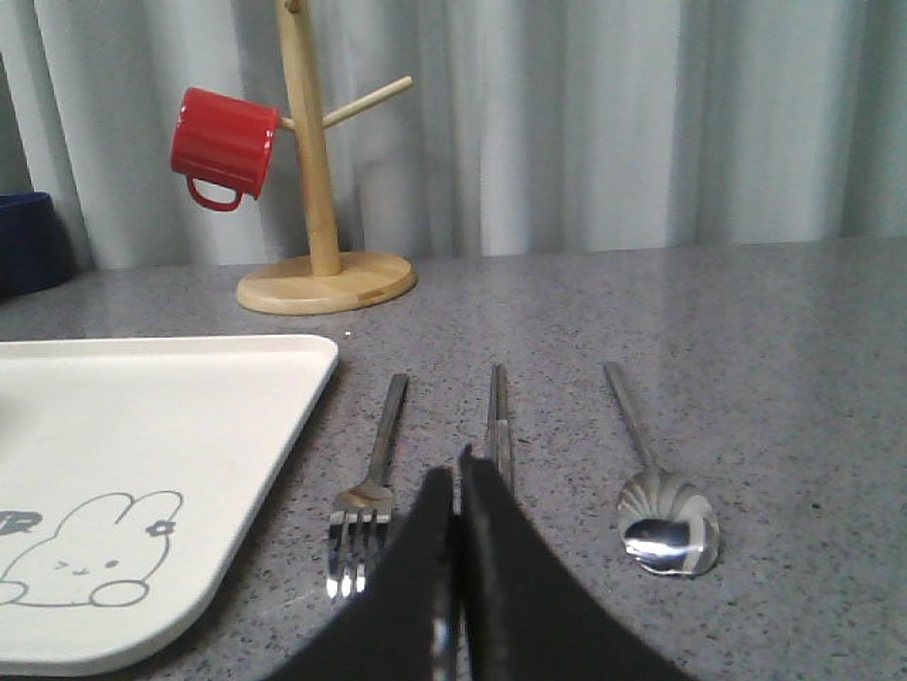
**What is the distance between the camera and the tray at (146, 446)? Tell me briefly.**
0.353 m, roughly.

**how far ahead of the gripper tips is the spoon along its axis
Tell me briefly.**
0.118 m more.

**I need to line up with the tray. How far sideways? Tell me briefly.**
It comes to 0.157 m to the left.

**From the end effector's own viewpoint, up or down to point at the spoon? Tell me briefly.**
Down in the wrist-cam view.

**left or right of the gripper, the spoon? Tell me briefly.**
That's right.

